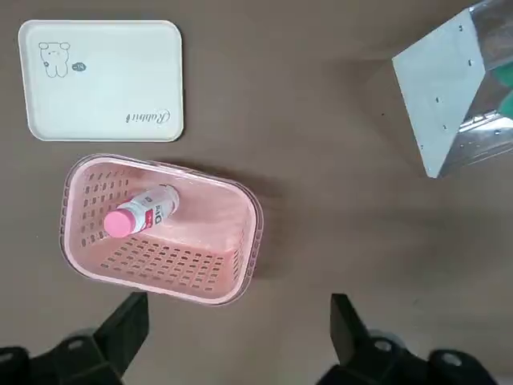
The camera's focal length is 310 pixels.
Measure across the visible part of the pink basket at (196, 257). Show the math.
Real span ≈ 29.7 cm
Edge pixels: (63, 206), (257, 250)
Span in the image = √((257 − 63)² + (250 − 206)²) = 199 px
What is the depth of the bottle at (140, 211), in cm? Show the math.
Real span ≈ 5.3 cm
Edge pixels: (134, 196), (148, 228)
Span in the image = √((148 − 134)² + (228 − 196)²) = 35 px
Depth = focal length × real span / span in the image = 310 × 5.3 / 35 = 46.9 cm
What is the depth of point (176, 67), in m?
0.584
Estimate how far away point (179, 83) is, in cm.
58.9
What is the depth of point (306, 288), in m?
0.654
